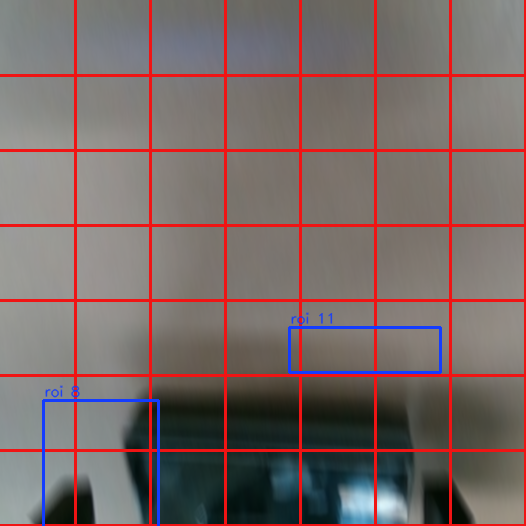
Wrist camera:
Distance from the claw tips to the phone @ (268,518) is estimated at 19 millimetres.
